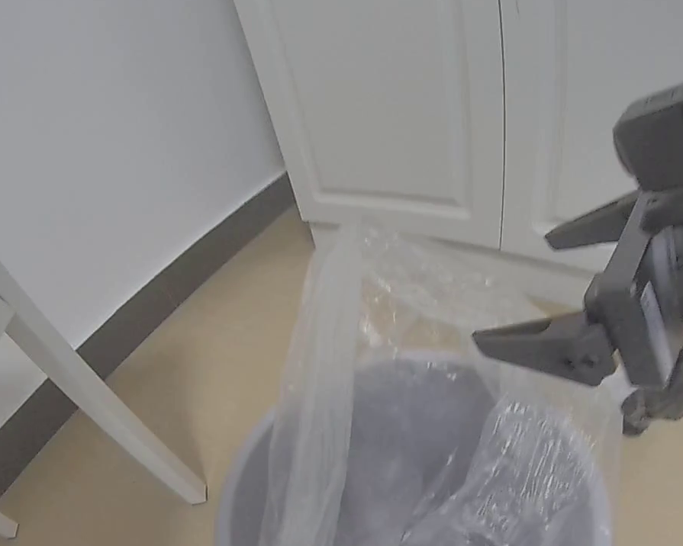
sensor-to-surface at (604, 252) distance	513 millimetres
sensor-to-surface at (156, 501) distance	448 millimetres
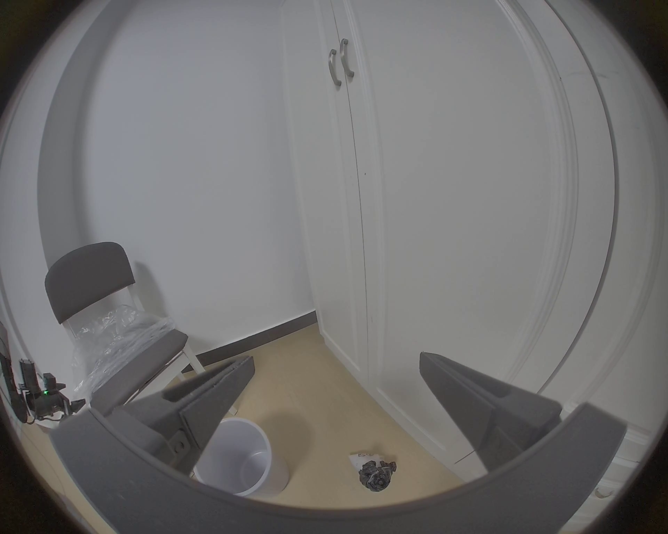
sensor-to-surface at (299, 385) distance	727 millimetres
sensor-to-surface at (225, 300) distance	823 millimetres
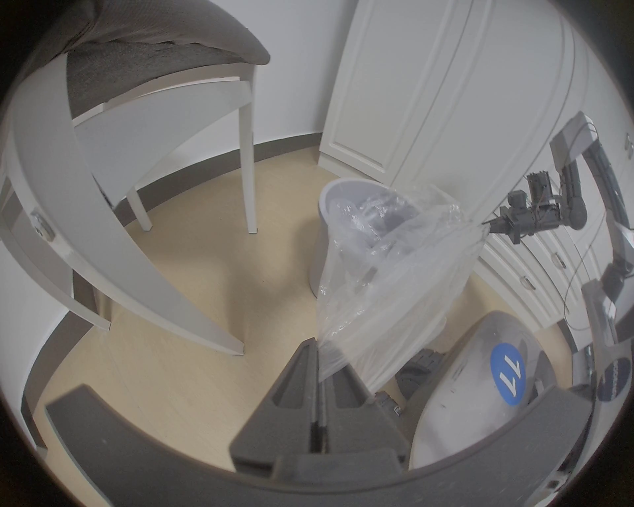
sensor-to-surface at (394, 144) distance	560 millimetres
sensor-to-surface at (408, 377) distance	269 millimetres
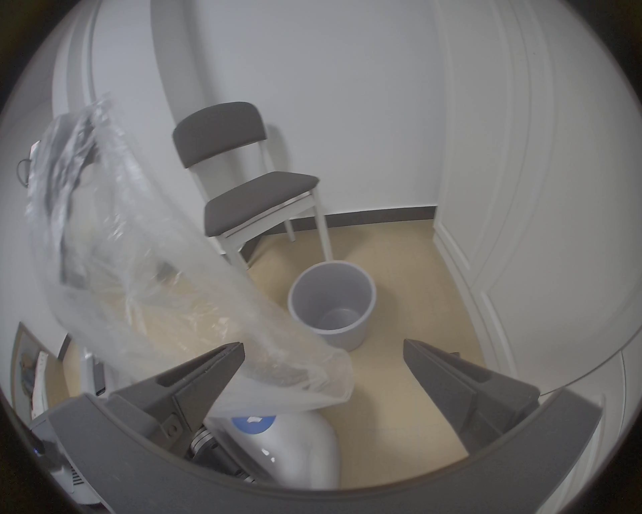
sensor-to-surface at (358, 331) distance	407 millimetres
sensor-to-surface at (303, 240) distance	1045 millimetres
